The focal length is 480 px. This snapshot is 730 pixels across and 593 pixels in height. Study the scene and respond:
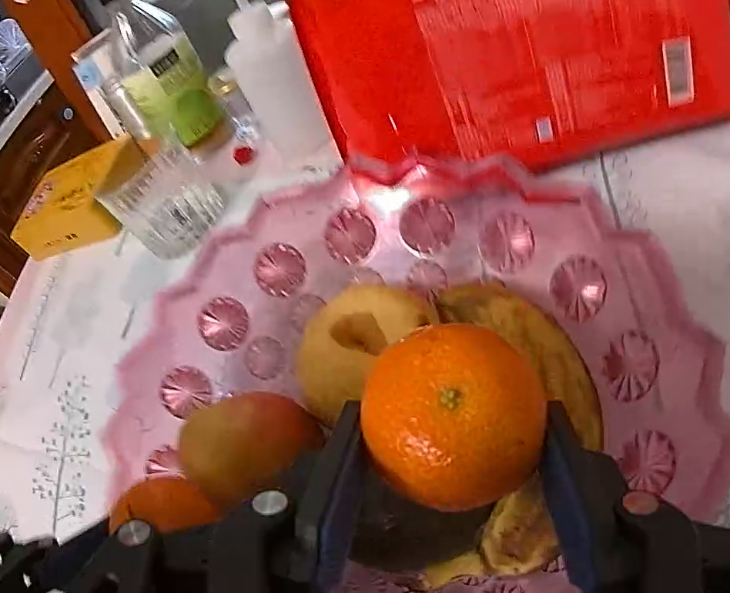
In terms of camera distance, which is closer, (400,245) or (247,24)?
(400,245)

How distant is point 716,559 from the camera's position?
0.06m

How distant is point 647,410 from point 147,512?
18.6 centimetres

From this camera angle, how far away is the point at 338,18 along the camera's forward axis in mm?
217

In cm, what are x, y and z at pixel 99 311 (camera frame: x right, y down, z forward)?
(-24.0, 1.4, 37.5)

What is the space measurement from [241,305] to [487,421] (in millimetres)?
189

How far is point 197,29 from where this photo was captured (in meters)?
0.38

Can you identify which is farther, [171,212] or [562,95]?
[171,212]

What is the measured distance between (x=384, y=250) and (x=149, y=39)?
11.75 inches

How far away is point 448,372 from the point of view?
0.329 ft

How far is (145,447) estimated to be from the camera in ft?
0.70

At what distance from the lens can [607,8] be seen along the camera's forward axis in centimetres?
20.2

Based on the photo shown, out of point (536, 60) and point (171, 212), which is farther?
point (171, 212)

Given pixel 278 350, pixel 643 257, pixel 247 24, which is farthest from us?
pixel 247 24

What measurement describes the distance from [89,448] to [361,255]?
255 mm

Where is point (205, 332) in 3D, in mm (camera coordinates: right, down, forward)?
(-89, 19, 249)

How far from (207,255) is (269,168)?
16.1 centimetres

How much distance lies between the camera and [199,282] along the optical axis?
252 mm

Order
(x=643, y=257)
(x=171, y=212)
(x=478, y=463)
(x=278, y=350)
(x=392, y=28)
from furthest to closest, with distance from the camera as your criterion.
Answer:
(x=171, y=212), (x=278, y=350), (x=392, y=28), (x=643, y=257), (x=478, y=463)

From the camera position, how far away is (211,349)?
24.9cm

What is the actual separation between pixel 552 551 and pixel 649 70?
0.27m

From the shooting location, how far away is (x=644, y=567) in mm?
56

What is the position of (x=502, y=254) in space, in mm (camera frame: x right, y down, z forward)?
(67, -21, 223)
